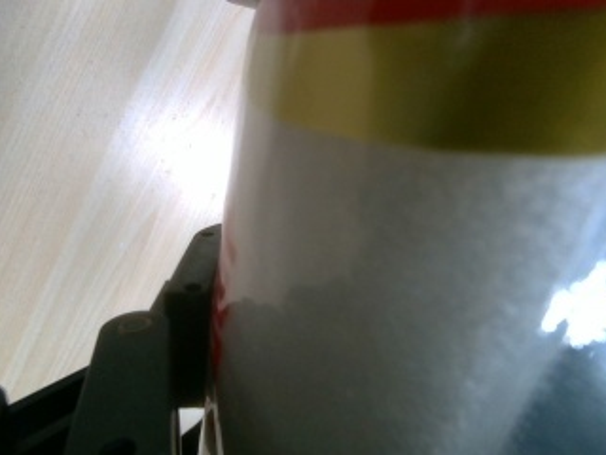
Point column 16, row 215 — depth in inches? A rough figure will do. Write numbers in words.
Six inches.
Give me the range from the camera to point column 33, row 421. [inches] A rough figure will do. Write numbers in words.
Two inches.
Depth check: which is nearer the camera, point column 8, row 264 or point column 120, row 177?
Point column 8, row 264.
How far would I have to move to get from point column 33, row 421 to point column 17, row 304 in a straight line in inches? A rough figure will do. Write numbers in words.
Six inches.
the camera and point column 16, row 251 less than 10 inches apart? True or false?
True.
